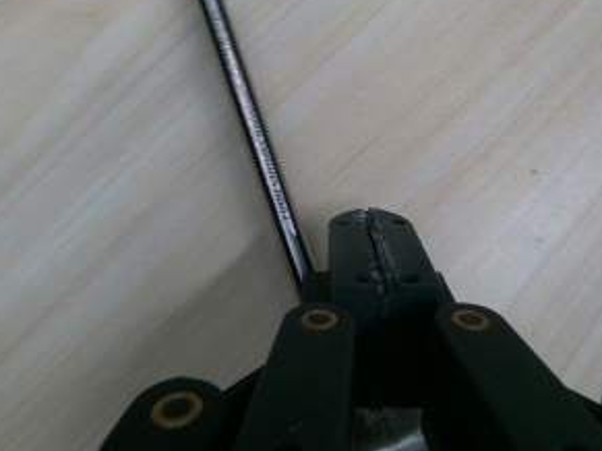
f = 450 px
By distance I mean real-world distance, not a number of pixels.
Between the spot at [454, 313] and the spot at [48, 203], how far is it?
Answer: Approximately 10.2 cm.
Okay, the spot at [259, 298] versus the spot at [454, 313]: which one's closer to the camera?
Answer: The spot at [454, 313].
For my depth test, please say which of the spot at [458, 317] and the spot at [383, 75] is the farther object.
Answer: The spot at [383, 75].
